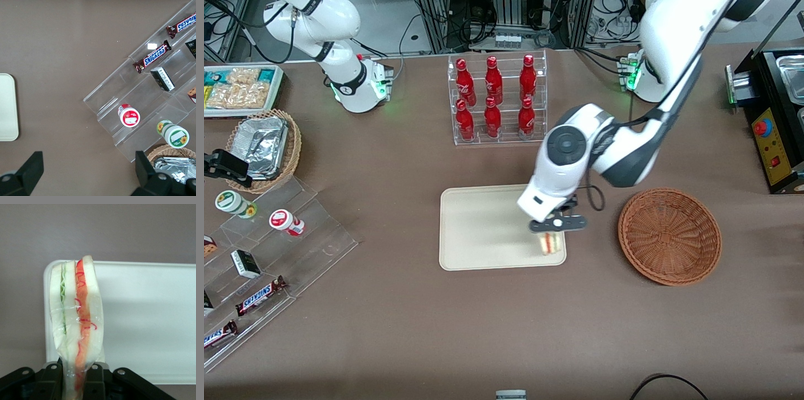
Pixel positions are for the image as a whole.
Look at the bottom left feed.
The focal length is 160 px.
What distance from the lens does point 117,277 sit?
1.061 ft

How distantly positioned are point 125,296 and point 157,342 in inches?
5.06

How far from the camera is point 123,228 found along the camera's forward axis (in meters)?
0.310

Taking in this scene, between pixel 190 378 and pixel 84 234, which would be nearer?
pixel 84 234

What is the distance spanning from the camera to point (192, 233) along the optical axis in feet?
1.053

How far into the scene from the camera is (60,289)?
147mm

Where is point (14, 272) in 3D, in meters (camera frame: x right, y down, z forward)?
(-0.167, -0.059, 0.308)

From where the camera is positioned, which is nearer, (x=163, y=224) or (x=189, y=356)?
(x=163, y=224)

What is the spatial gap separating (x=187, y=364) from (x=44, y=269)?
1.251ft

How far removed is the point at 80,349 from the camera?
123mm

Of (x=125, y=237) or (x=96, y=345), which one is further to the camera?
(x=125, y=237)

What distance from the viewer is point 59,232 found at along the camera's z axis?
0.993ft

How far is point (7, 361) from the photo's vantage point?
339 millimetres

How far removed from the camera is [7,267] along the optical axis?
30.6cm

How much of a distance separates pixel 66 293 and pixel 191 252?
29.8 cm

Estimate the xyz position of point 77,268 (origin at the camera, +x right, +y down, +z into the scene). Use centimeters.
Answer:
(-2.1, -3.4, 16.0)

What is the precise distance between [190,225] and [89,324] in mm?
314
